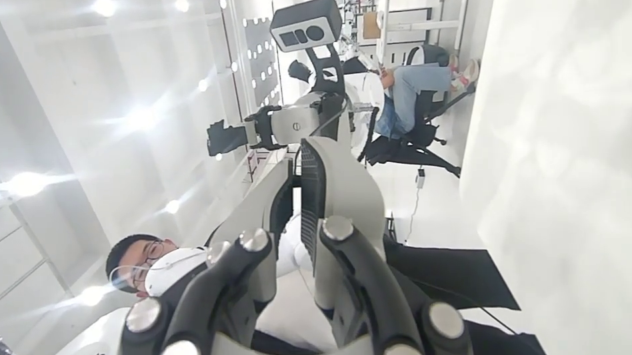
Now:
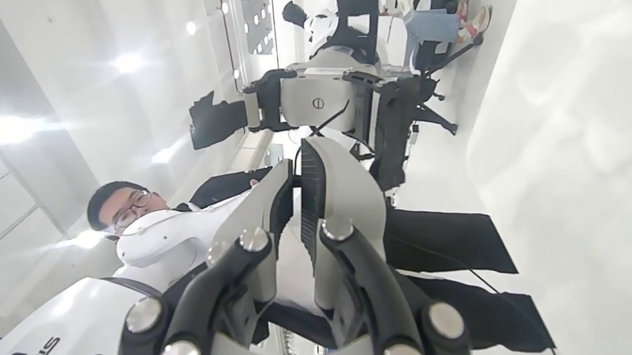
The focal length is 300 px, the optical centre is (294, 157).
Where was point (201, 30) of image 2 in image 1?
[212, 87]
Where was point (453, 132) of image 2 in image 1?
[458, 174]
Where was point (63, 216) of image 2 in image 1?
[67, 272]
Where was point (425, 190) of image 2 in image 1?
[435, 234]
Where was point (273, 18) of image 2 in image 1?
[278, 74]
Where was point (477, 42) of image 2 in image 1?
[470, 90]
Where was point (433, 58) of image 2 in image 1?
[431, 106]
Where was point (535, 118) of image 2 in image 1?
[507, 151]
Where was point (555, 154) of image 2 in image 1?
[523, 179]
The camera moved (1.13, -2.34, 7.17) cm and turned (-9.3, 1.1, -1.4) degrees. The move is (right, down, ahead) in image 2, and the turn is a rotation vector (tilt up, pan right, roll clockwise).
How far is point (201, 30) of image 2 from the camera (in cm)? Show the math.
Same point in image 1: (212, 87)
Lens distortion: small
Corrected for the turn = (212, 87) rotated by (9.3, -1.1, 1.4) degrees = (204, 30)
Disparity in x = 204 - 201 = 3 px, too small to triangulate
Depth: about 553.9 cm
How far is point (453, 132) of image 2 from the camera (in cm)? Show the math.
Same point in image 1: (458, 174)
Lens distortion: small
Corrected for the turn = (458, 174) rotated by (9.3, -1.1, 1.4) degrees = (451, 129)
Disparity in y = 129 - 132 = -3 px, too small to triangulate
Depth: about 237.4 cm
